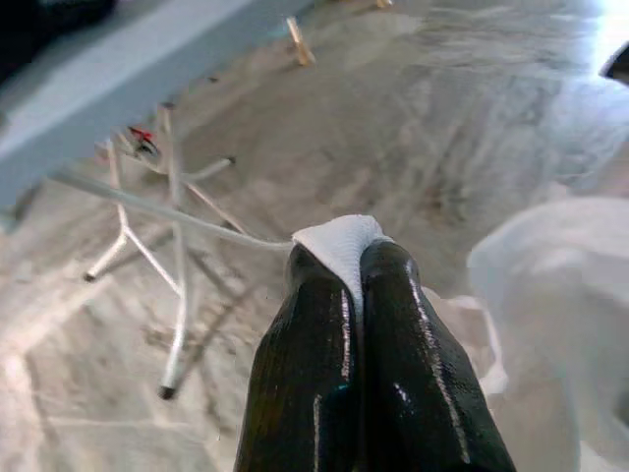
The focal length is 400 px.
| the spot at pixel (399,317) camera range (cm) | 6.5 |
| closest to lens, the spot at pixel (158,456) or the spot at pixel (337,256) | spot at pixel (337,256) |
| closer to camera (the spot at pixel (150,407) vs the spot at pixel (448,196)) | spot at pixel (150,407) |
| the spot at pixel (191,439) distance from viewpoint (cm) | 86.8 |
| the spot at pixel (418,205) observed depth (cm) | 111.3 |
| distance from the spot at pixel (448,196) to the spot at pixel (150,407) (cm) | 92.8 |
